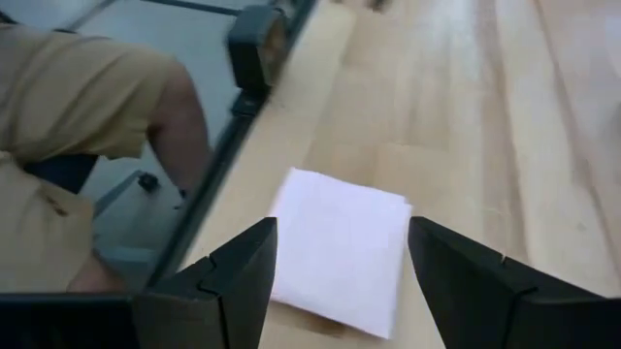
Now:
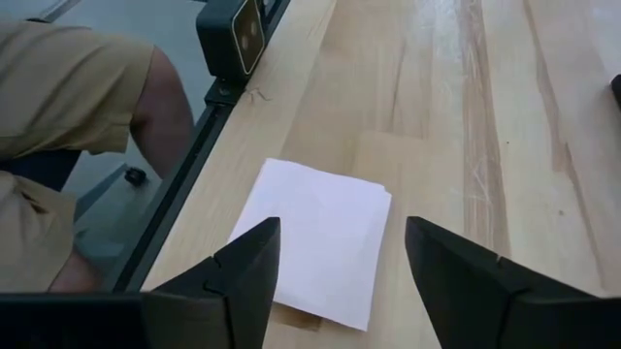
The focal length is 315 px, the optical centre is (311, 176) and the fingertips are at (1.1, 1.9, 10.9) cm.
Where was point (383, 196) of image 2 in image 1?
[403, 207]
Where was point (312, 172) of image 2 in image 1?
[334, 182]
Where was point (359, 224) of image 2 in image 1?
[379, 234]
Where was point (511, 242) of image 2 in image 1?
[532, 257]
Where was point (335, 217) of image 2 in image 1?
[356, 227]
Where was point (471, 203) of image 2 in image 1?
[490, 216]
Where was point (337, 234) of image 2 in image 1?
[357, 242]
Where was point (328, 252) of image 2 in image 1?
[349, 260]
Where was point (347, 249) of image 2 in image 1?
[368, 258]
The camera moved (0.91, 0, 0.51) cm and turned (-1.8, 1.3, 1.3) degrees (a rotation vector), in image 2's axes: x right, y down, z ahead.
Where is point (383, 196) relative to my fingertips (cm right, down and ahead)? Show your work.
In image 1: (403, 207)
Lens distortion: small
With the camera's turn undone = (403, 207) rotated by (1.8, -1.3, -1.3) degrees = (396, 195)
Shift in x = 396 - 383 = 13 px
Pixels from centre = 396 - 311 = 85 px
Depth = (focal length * move right - pixels from centre * move ahead) / shift = (315 * 0.91 - 85 * 0.51) / 13 = (286.65 - 43.35) / 13 = 243.3 / 13 = 18.7 cm
Right of the camera = (x - centre x) * depth / focal length = (383 - 311) * 18.7 / 315 = 4.3 cm
Down from the camera = (y - centre y) * depth / focal length = (196 - 176) * 18.7 / 315 = 1.2 cm
From the fingertips = (right, down, depth) - fingertips = (4.3, 1.2, 18.7) - (1.1, 1.9, 10.9) = (3.2, -0.7, 7.8) cm
Would closing now pinch that exact spot? no
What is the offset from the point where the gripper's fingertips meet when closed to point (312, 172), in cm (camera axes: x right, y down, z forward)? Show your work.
In image 1: (334, 182)
Lens distortion: small
With the camera's turn undone = (334, 182) rotated by (1.8, -1.3, -1.3) degrees = (327, 172)
Shift in x = 327 - 312 = 15 px
Pixels from centre = 327 - 311 = 16 px
Depth = (focal length * move right - pixels from centre * move ahead) / shift = (315 * 0.91 - 16 * 0.51) / 15 = (286.65 - 8.16) / 15 = 278.49 / 15 = 18.6 cm
Right of the camera = (x - centre x) * depth / focal length = (312 - 311) * 18.6 / 315 = 0.1 cm
Down from the camera = (y - centre y) * depth / focal length = (172 - 176) * 18.6 / 315 = -0.2 cm
From the fingertips = (right, down, depth) - fingertips = (0.1, -0.2, 18.6) - (1.1, 1.9, 10.9) = (-1.0, -2.1, 7.7) cm
Would closing now pinch that exact spot? no
